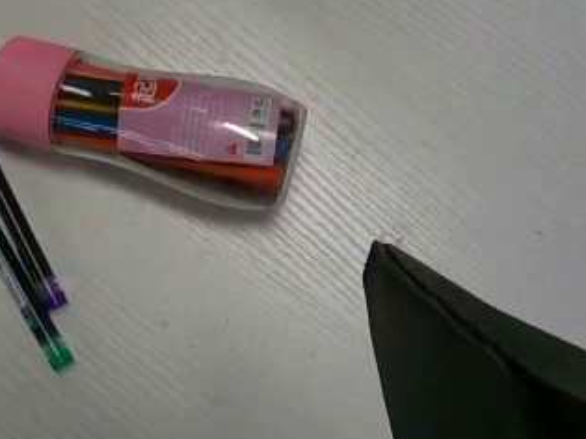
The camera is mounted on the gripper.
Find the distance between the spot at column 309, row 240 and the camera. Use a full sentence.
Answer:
Looking through the camera, the spot at column 309, row 240 is about 30.6 centimeters away.
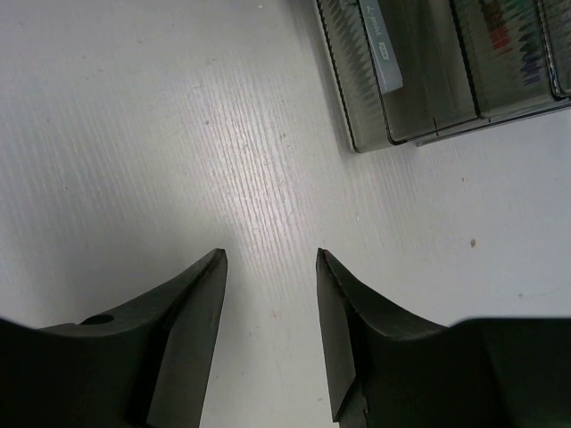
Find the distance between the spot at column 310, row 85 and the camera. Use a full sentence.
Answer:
Looking through the camera, the spot at column 310, row 85 is about 25.3 centimeters away.
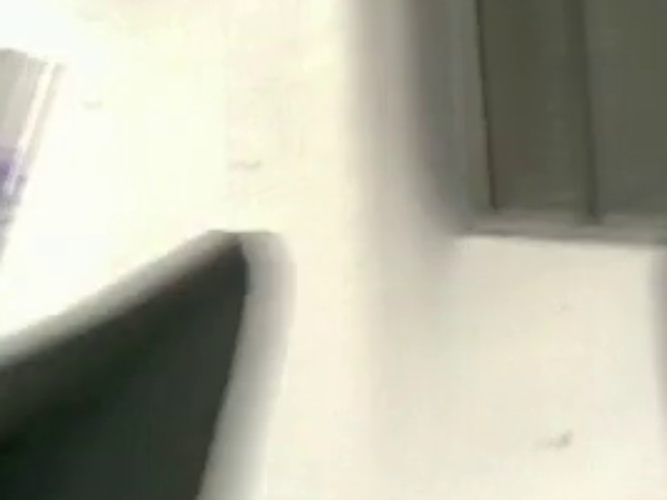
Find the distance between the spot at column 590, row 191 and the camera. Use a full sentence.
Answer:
Looking through the camera, the spot at column 590, row 191 is about 32.1 centimeters away.
